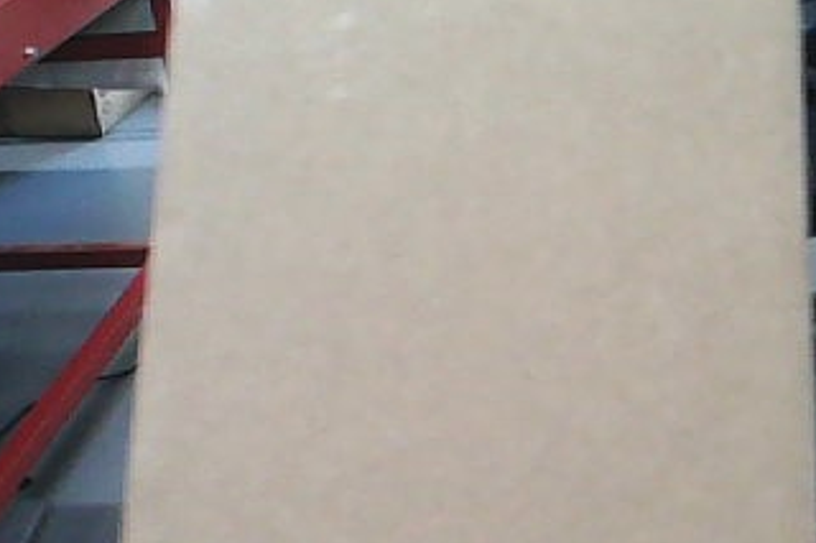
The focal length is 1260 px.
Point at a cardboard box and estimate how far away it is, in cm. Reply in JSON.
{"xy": [475, 307], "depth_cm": 8.4}
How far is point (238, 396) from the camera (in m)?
0.083
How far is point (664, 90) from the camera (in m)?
0.087
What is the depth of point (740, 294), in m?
0.084
